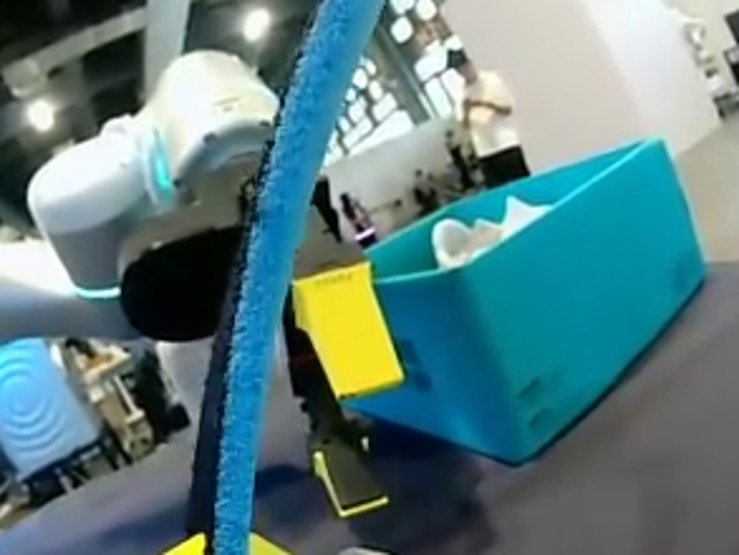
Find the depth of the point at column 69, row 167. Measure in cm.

About 34.0cm from the camera.

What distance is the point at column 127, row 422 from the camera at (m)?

The depth is 3.792m.

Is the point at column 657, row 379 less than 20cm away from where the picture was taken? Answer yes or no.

No

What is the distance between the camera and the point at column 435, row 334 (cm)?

Looks like 35.5cm.

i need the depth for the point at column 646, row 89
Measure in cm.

Looks like 456.8cm.

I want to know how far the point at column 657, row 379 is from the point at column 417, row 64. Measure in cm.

It's about 703.0cm.

